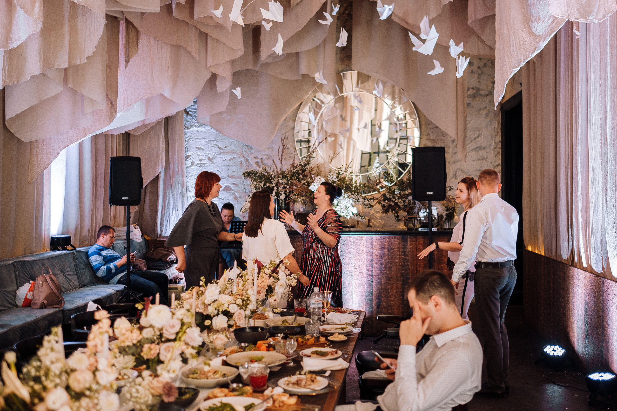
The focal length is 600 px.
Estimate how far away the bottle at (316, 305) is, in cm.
377.8
